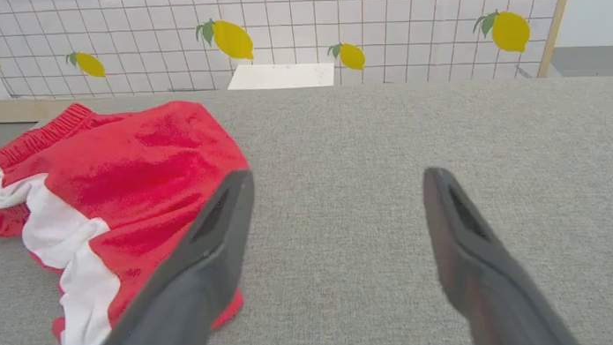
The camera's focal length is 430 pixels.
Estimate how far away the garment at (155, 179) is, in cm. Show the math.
True size ≈ 14.7 cm
Edge pixels: (35, 258), (227, 133)
Apparent size = √((227 − 35)² + (258 − 133)²) = 229 px
Distance = focal length × true size ÷ apparent size = 430 × 14.7 ÷ 229 = 27.6 cm
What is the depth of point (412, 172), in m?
0.319
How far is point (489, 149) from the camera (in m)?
0.336
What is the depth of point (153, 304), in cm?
6.9
